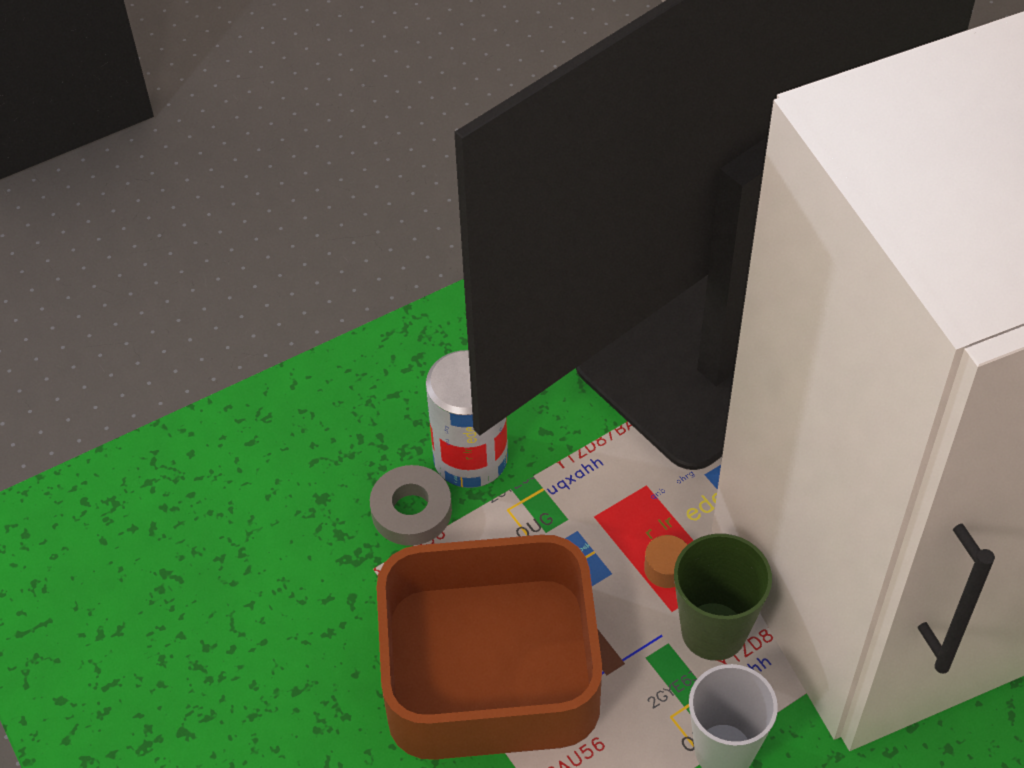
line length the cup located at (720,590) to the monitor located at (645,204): 34 centimeters
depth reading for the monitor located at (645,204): 135 centimeters
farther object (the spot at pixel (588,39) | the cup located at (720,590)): the spot at pixel (588,39)
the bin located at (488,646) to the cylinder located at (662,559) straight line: 16 centimeters
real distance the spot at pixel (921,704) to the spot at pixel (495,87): 152 centimeters
